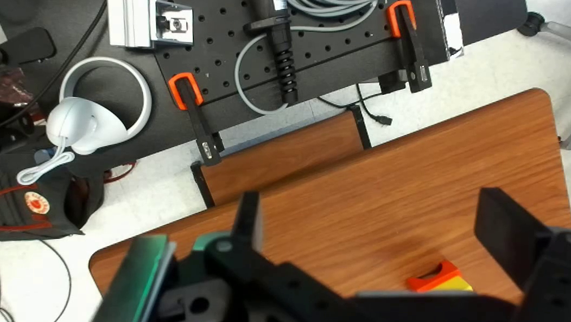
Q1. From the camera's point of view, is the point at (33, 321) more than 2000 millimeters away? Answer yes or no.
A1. no

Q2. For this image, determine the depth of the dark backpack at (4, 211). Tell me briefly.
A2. About 1098 millimeters.

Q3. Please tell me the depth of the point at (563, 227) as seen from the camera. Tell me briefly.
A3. Maybe 542 millimeters.

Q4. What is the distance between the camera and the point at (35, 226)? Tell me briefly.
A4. It's roughly 1116 millimeters from the lens.

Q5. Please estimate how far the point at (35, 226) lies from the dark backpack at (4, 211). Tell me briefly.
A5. That's roughly 84 millimeters.

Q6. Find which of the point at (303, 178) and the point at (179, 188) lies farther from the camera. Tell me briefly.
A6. The point at (179, 188) is farther.

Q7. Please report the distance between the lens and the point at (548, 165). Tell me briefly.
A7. Depth: 520 millimeters.

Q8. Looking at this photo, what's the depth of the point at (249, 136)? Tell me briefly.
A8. Somewhere near 1336 millimeters.

